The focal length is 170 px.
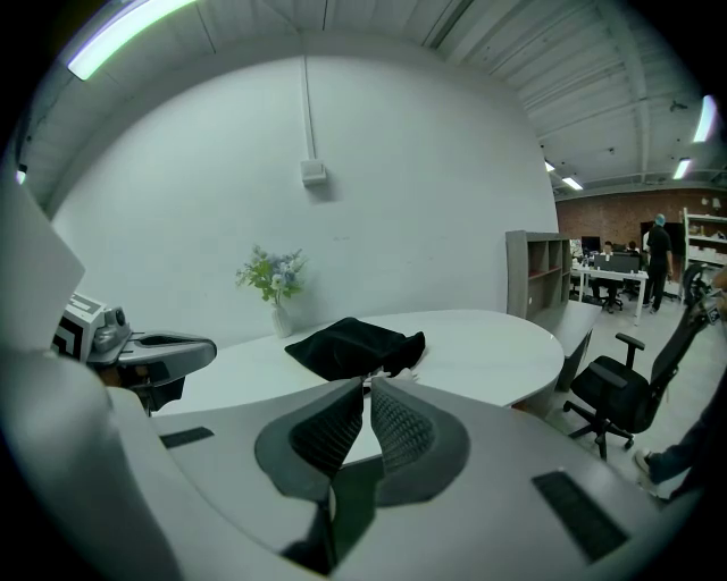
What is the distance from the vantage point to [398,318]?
618mm

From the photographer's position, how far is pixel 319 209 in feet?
2.002

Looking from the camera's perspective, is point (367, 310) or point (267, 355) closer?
point (267, 355)

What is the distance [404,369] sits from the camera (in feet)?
0.995

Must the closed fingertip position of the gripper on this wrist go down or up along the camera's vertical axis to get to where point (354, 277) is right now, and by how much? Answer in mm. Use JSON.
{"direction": "up", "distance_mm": 109}

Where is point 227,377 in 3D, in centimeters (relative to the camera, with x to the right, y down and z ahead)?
(-36.7, 22.9, 35.7)

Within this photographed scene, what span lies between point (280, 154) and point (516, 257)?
127.9 cm

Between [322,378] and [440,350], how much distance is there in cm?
27.7

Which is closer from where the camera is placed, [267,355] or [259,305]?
[267,355]

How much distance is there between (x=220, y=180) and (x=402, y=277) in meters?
0.863

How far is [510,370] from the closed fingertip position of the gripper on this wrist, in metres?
0.331

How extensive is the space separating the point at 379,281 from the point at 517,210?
106.6 cm

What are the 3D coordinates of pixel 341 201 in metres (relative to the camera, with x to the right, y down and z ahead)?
(-0.095, -0.353, 0.623)

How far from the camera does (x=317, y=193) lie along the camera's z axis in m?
0.599

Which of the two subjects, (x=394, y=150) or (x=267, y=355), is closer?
(x=267, y=355)

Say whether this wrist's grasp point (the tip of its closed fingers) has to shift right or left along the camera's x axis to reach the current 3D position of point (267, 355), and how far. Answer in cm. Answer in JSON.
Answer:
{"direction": "left", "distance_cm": 29.3}

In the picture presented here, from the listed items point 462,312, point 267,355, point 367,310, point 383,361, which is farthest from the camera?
point 367,310

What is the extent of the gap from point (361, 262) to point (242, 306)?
19.99 inches

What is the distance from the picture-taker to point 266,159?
1.730 ft

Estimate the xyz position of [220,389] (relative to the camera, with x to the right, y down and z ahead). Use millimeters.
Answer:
(-344, 235, 304)

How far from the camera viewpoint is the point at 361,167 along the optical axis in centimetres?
61.8

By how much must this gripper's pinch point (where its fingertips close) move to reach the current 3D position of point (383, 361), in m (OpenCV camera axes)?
(0.040, 0.075, 0.194)

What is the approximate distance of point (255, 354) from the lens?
483 mm

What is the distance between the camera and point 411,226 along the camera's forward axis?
2.299 feet

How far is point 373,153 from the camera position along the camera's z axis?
2.026ft

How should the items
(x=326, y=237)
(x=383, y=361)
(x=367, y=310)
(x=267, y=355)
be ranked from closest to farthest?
(x=383, y=361) < (x=267, y=355) < (x=326, y=237) < (x=367, y=310)

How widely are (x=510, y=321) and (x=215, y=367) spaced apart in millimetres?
913
